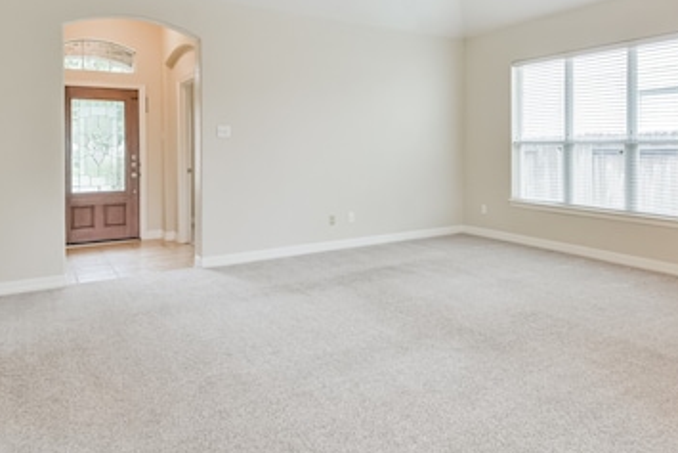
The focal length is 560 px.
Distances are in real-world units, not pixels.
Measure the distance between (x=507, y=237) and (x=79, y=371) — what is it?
4.93m

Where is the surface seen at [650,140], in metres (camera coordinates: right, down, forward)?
(3.02, -0.82, 4.97)

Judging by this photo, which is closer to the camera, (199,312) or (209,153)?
(199,312)

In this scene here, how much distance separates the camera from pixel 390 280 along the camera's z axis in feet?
16.9

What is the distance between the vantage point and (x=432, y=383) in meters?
2.98

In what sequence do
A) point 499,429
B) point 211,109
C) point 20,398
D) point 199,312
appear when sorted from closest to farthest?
point 499,429
point 20,398
point 199,312
point 211,109

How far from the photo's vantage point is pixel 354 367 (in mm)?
3261

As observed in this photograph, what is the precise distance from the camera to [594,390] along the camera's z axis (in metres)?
2.74

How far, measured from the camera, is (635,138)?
16.8 ft

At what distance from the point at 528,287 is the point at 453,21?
3815mm

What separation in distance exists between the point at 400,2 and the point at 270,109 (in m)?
1.98

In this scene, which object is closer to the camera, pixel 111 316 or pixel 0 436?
pixel 0 436

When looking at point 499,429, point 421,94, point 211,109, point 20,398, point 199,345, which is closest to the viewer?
point 499,429

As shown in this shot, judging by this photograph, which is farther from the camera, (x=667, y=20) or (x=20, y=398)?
(x=667, y=20)

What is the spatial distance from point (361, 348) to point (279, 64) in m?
3.71

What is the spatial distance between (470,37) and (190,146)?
13.0 feet

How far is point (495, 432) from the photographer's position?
244 cm

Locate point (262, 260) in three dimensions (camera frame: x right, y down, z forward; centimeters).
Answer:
(-76, 33, 622)

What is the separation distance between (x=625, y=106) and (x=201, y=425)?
4706mm

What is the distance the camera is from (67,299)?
5.07 meters

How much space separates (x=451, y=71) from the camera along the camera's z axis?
7.27m

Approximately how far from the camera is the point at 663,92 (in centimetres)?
479

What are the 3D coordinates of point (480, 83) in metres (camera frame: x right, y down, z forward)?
(1.88, -1.90, 7.08)
